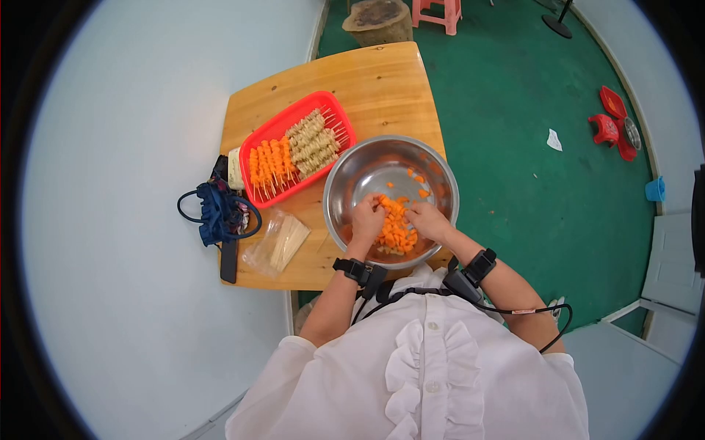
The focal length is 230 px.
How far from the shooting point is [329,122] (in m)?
0.568

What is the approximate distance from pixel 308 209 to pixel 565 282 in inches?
63.30

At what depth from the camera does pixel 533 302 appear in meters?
0.273

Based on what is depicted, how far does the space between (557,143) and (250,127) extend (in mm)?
1759

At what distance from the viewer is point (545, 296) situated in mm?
1072

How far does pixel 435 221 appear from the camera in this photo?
1.215 feet

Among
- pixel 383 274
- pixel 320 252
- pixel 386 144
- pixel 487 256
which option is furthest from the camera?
pixel 320 252

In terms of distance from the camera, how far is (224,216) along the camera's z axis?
54.1 cm

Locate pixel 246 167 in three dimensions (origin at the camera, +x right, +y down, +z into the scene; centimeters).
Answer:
(-33.4, -15.0, 55.0)

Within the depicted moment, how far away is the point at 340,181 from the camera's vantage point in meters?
0.499

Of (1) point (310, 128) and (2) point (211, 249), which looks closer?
(1) point (310, 128)

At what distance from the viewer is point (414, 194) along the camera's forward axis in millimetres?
547

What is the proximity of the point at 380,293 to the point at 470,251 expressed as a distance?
0.181m

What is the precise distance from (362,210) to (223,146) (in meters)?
0.640

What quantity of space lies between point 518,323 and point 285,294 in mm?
1147

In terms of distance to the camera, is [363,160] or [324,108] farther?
[324,108]

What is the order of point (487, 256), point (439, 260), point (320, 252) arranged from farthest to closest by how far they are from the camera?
1. point (320, 252)
2. point (439, 260)
3. point (487, 256)

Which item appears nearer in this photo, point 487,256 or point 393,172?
point 487,256

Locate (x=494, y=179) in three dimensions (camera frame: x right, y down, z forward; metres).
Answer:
(0.749, -0.250, 1.167)

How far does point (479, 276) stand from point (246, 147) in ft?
2.134

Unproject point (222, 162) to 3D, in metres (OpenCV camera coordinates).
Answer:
(-0.479, -0.195, 0.618)

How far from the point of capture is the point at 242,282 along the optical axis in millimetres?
632

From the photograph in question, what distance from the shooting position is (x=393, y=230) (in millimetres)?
539
